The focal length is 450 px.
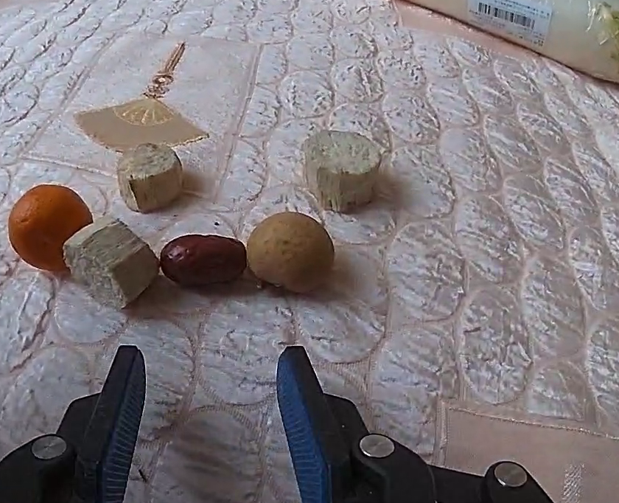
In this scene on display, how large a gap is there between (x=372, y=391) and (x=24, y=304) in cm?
12.8

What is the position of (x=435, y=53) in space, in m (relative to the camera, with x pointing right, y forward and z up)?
(0.088, 0.272, 0.127)

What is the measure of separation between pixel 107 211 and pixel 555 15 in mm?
304

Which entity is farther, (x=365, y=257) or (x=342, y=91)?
(x=342, y=91)

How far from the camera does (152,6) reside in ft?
0.976

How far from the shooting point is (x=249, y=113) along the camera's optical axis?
217 mm

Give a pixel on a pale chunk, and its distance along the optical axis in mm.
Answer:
(111, 262), 133 mm

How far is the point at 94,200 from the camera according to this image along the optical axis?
0.580ft

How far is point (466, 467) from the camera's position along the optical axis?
125mm

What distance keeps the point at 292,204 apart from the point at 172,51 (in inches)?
5.81

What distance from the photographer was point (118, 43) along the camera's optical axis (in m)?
0.259

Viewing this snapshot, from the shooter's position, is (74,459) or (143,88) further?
(143,88)

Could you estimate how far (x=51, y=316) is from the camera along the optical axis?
5.58 inches

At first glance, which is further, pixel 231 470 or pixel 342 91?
pixel 342 91

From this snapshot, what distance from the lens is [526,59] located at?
0.281m

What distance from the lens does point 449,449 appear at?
0.421 ft

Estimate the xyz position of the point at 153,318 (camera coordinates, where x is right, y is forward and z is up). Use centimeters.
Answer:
(-5.3, 14.7, -2.3)

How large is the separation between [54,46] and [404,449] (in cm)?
32.2
